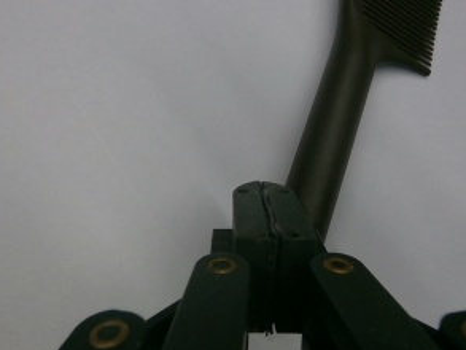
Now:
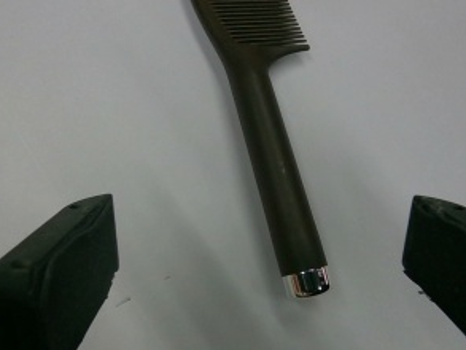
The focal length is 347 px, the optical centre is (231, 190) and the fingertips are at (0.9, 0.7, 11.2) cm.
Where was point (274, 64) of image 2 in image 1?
[387, 66]
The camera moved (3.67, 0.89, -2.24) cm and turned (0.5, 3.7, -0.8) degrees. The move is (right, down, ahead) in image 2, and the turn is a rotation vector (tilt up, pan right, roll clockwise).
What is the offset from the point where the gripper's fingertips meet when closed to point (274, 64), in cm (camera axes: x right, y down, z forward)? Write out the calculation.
In image 1: (387, 66)
Lens distortion: small
With the camera's turn undone = (387, 66) rotated by (-0.5, -3.7, 0.8) degrees = (362, 75)
Parallax in x = 362 - 274 = 88 px
Pixels from centre = 362 - 231 = 131 px
Depth = (focal length · move right - pixels from centre · move ahead) / parallax = (347 · 3.67 - 131 · (-2.24)) / 88 = (1273.49 - (-293.44)) / 88 = 1566.93 / 88 = 17.8 cm
Right of the camera = (x - centre x) · depth / focal length = (274 - 231) · 17.8 / 347 = 2.2 cm
Down from the camera = (y - centre y) · depth / focal length = (64 - 190) · 17.8 / 347 = -6.5 cm
From the fingertips = (right, down, depth) - fingertips = (2.2, -6.5, 17.8) - (0.9, 0.7, 11.2) = (1.3, -7.2, 6.6) cm
Between the fingers? no
